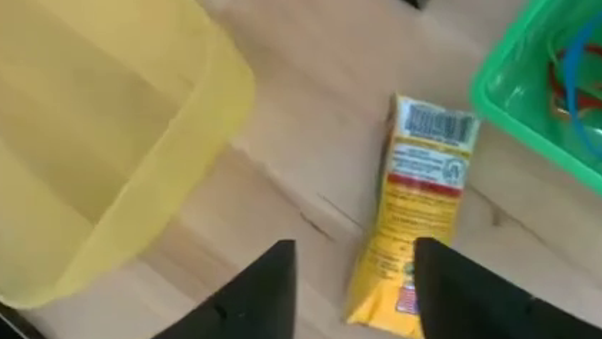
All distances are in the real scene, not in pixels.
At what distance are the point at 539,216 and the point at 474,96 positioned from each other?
7.7cm

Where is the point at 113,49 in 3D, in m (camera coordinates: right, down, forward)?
(-0.091, -0.059, 0.234)

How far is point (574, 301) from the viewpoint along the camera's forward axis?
0.183 meters

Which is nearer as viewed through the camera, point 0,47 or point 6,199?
point 6,199

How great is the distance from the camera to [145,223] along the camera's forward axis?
19.7 centimetres

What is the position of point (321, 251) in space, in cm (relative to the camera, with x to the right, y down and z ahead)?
(0.9, 3.7, 20.9)

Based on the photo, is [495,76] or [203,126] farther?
[203,126]

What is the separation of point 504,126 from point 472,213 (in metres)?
0.065

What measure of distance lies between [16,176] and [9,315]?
0.073 meters

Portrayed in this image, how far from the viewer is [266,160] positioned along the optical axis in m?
0.217

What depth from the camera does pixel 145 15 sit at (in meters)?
0.230

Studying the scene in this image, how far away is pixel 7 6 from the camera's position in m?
0.249

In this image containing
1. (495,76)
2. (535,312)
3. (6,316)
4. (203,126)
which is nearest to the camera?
(535,312)

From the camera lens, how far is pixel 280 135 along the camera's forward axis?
0.215 metres

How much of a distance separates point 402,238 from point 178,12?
148 mm

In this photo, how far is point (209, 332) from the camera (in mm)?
63

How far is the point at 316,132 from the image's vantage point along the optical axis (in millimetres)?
211

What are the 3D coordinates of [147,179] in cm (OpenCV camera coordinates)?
(-5.5, 0.4, 17.0)

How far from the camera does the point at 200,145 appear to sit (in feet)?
0.640

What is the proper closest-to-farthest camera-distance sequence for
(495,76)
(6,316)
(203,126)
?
(495,76), (203,126), (6,316)

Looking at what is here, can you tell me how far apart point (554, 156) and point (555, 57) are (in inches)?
2.62

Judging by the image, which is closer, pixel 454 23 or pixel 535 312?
pixel 535 312
